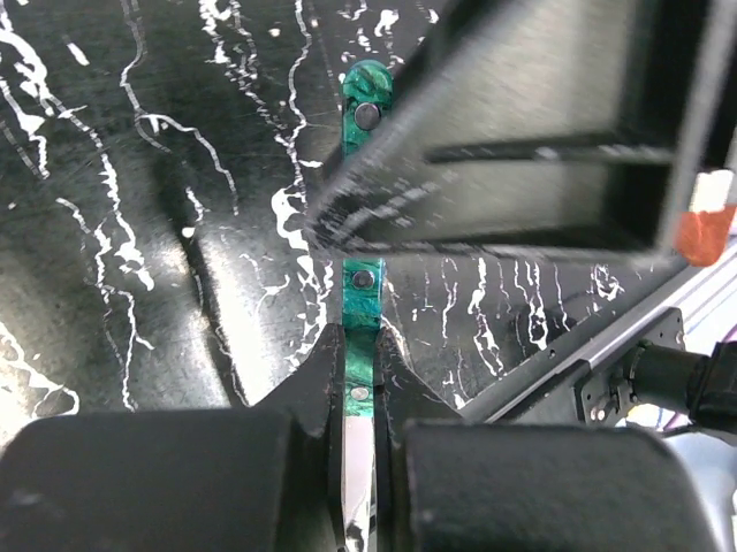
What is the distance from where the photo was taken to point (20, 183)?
7.96 inches

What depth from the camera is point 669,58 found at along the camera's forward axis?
0.267 ft

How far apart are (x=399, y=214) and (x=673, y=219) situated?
5.6cm

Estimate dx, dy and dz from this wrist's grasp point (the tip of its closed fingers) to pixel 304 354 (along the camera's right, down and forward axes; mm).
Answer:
(-39, 28, 134)

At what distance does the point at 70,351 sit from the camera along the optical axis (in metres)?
0.218

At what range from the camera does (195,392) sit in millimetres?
250

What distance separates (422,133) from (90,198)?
19.2 centimetres

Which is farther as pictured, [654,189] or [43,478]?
[654,189]

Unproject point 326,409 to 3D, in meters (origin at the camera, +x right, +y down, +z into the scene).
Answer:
(-0.008, 0.023, 0.081)

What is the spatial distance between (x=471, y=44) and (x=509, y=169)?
0.089 ft

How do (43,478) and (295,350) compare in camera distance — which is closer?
(43,478)

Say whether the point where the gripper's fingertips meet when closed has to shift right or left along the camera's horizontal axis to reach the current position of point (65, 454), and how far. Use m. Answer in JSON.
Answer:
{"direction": "left", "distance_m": 0.020}

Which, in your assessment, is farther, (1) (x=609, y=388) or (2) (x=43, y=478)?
(1) (x=609, y=388)

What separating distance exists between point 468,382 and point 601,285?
192 mm

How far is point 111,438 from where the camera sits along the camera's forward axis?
0.105 ft

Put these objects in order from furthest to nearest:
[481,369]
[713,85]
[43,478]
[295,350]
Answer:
[481,369] → [295,350] → [713,85] → [43,478]

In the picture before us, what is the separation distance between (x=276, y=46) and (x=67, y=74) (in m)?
0.109

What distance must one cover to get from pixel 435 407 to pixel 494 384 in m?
0.315

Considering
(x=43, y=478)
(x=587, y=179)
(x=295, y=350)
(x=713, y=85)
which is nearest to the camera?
(x=43, y=478)

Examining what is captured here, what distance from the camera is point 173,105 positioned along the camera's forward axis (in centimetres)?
23.3

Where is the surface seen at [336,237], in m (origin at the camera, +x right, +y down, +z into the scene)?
(-0.008, -0.010, 0.108)

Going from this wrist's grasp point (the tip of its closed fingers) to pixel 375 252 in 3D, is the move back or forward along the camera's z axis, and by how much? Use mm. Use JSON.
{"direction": "back", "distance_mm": 40}

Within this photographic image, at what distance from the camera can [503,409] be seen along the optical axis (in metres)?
0.387

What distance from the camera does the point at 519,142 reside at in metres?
0.095

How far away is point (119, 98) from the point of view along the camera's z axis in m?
0.220

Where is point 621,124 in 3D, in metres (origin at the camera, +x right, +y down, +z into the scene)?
(0.052, -0.033, 0.093)

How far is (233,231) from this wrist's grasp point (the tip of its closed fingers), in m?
0.138
